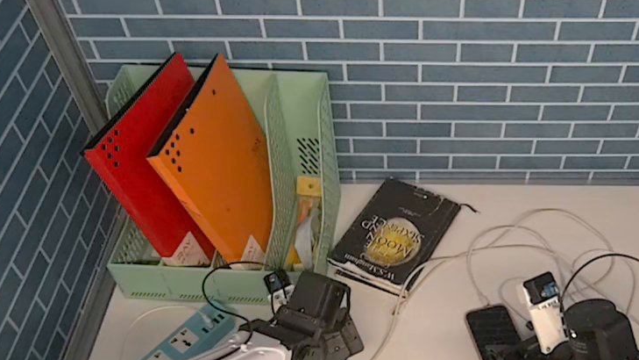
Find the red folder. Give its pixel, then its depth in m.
(117, 155), 0.876 m
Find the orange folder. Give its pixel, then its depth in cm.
(203, 158), 86.6 cm
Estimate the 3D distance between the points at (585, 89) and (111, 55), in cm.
79.2
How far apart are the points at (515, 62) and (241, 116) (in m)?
0.460
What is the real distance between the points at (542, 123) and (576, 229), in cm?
20.1
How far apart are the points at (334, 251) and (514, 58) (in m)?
0.438
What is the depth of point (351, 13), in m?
0.998
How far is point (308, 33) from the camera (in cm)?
102.1
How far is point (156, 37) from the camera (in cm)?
102.9
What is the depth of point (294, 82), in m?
1.028
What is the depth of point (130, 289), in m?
1.058
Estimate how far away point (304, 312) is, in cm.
75.5
